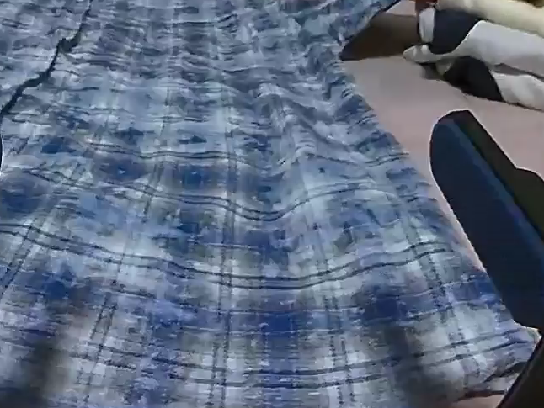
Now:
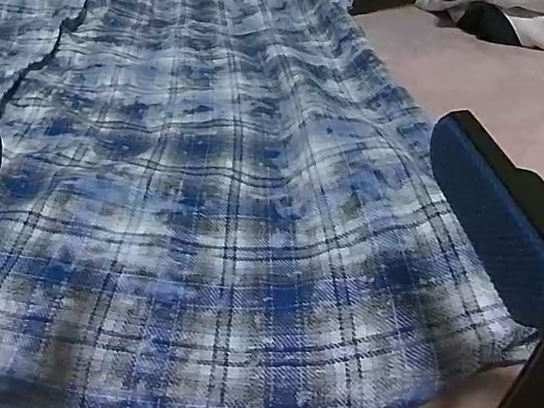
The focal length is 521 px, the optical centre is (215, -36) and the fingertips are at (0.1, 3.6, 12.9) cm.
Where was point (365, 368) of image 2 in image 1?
[356, 391]
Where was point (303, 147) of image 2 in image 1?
[296, 184]
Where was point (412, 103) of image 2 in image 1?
[400, 148]
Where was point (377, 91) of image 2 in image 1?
[366, 135]
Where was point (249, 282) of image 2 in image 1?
[245, 308]
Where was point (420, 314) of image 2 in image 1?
[408, 344]
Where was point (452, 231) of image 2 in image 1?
[440, 269]
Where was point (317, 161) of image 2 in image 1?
[310, 198]
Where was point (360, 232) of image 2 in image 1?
[351, 267]
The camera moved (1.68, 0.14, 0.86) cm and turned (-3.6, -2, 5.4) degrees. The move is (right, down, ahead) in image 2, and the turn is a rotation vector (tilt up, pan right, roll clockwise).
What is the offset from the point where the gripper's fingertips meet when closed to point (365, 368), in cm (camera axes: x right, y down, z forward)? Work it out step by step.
In image 1: (356, 391)
Lens distortion: too large to triangulate
Depth by eye ≈ 12.1 cm
Right of the camera ≈ 4.7 cm
Down from the camera ≈ 12.6 cm
Offset = (right, down, depth) − fingertips = (4.7, 12.6, 12.1) − (0.1, 3.6, 12.9) = (4.6, 9.0, -0.8) cm
Between the fingers? no
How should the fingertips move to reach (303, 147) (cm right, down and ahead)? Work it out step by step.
In image 1: (296, 184)
Lens distortion: too large to triangulate
Depth by eye ≈ 25.1 cm
Right of the camera ≈ 4.5 cm
Down from the camera ≈ 9.3 cm
Offset = (right, down, depth) − fingertips = (4.5, 9.3, 25.1) − (0.1, 3.6, 12.9) = (4.4, 5.7, 12.2) cm
Between the fingers? no
